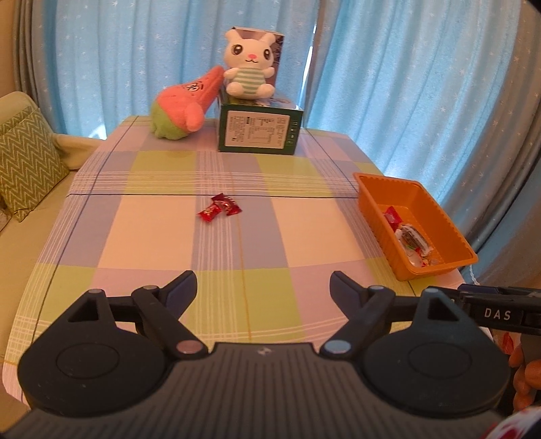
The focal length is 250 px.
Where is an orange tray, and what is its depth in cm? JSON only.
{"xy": [380, 192], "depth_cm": 54.3}
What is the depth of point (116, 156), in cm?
53.1
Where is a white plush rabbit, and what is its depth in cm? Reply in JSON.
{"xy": [249, 57], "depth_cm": 50.9}
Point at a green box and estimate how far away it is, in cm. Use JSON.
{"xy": [262, 125], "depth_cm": 59.1}
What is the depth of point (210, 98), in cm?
63.1
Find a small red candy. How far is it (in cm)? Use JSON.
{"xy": [222, 200], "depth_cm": 45.8}
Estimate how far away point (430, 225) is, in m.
0.492
